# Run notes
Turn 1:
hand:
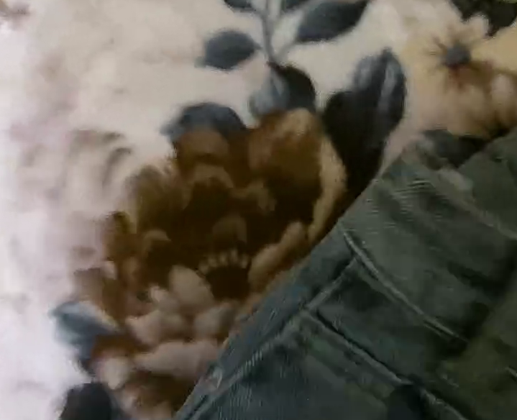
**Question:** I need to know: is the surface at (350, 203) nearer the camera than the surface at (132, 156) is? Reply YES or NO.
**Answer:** YES

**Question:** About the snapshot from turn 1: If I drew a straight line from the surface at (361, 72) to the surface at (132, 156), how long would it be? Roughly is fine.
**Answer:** approximately 0.09 m

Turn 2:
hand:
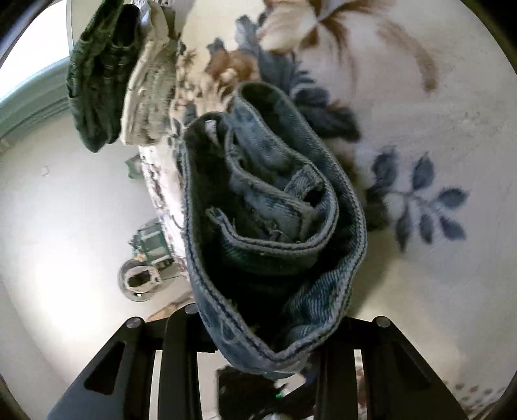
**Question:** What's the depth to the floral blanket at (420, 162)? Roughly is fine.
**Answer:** approximately 0.08 m

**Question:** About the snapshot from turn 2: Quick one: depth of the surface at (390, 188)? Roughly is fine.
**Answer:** approximately 0.10 m

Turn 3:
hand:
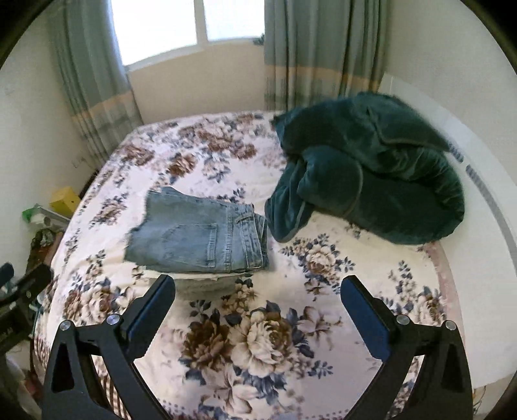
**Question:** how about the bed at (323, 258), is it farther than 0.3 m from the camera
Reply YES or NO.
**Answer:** YES

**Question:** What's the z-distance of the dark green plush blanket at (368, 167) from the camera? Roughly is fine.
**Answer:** approximately 0.58 m

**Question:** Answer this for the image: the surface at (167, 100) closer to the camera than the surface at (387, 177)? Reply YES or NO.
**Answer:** NO

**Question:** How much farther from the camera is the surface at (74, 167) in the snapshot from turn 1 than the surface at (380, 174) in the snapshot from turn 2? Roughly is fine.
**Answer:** 0.08 m

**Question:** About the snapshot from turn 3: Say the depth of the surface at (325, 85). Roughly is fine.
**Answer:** approximately 1.19 m

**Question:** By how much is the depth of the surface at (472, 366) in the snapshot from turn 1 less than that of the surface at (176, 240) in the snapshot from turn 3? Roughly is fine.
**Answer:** 0.34 m

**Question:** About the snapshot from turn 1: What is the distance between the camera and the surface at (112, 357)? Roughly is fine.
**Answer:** approximately 0.17 m

